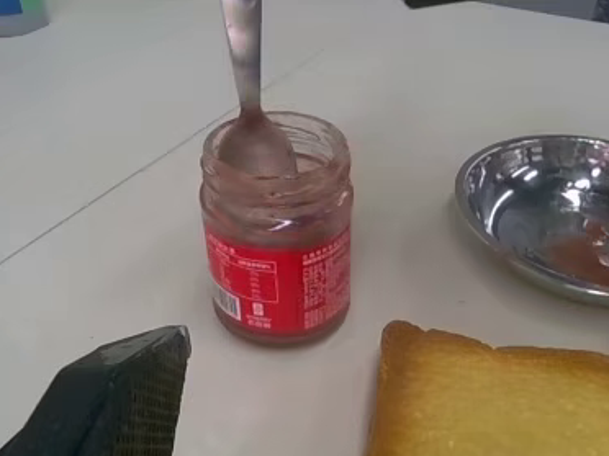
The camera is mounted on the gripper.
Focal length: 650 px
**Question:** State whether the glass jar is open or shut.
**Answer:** The glass jar is open, with no lid on it.

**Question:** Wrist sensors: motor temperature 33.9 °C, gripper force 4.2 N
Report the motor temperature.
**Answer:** The motor temperature is 33.9 °C.

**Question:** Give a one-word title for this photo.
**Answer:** Breakfast

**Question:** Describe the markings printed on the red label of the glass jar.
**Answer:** white text and a barcode

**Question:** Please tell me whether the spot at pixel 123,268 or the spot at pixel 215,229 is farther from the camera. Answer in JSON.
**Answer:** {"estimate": "spot at pixel 123,268"}

